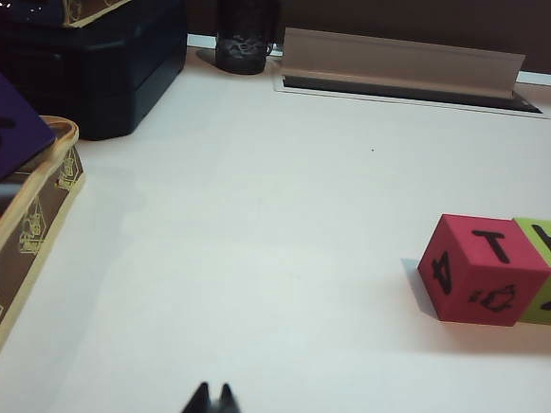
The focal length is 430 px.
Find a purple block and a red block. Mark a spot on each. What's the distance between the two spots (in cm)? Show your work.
Purple block: pixel (8, 132), depth ≈ 27.3 cm
Red block: pixel (482, 272), depth ≈ 25.4 cm
Offset in the image plane ≈ 30.2 cm
Depth offset = 27.3 − 25.4 = 1.9 cm
Total distance = √(offset in the image plane² + depth offset²) = √(30.2² + 1.9²) = 30.3 cm
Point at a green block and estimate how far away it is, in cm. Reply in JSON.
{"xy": [537, 229], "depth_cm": 28.7}
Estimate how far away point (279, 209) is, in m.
0.36
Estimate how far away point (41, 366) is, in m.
0.23
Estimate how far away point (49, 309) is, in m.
0.26
